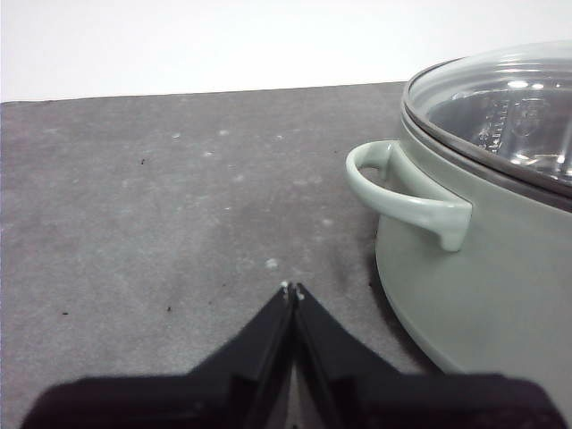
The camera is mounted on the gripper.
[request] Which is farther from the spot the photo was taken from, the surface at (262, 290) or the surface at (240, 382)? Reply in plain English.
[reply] I'd go with the surface at (262, 290).
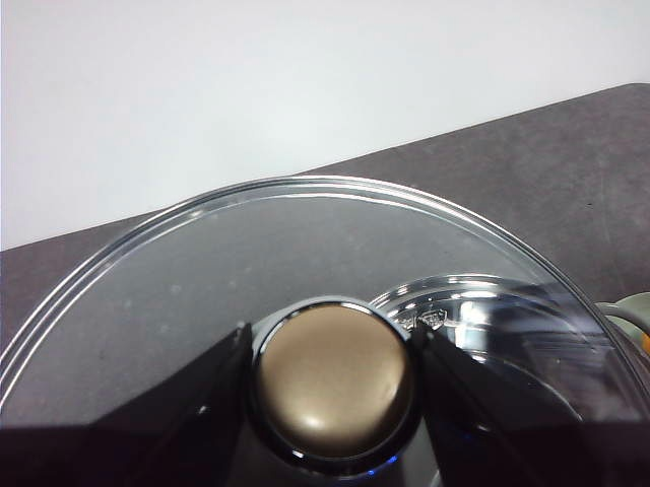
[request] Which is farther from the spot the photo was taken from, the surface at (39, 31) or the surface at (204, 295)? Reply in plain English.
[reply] I'd go with the surface at (39, 31).
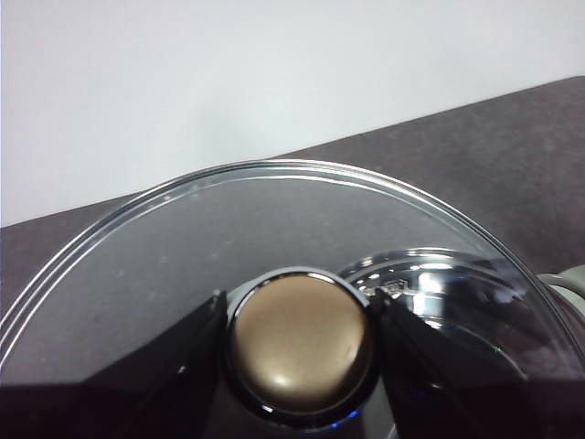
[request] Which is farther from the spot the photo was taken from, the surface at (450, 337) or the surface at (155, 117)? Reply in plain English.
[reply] I'd go with the surface at (155, 117).
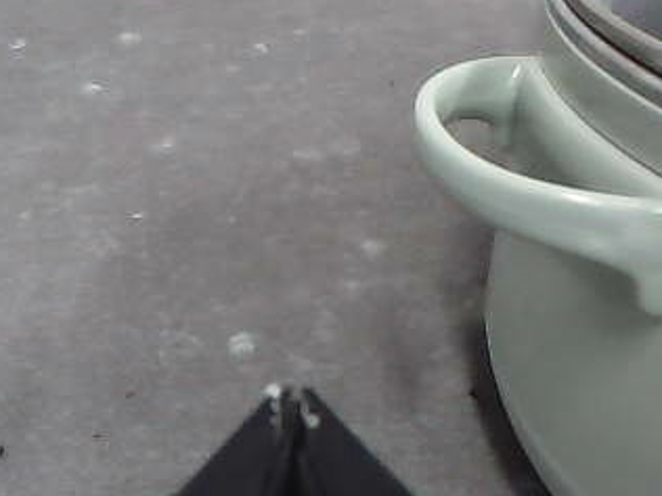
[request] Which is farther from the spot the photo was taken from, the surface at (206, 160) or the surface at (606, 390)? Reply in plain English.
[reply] I'd go with the surface at (206, 160).
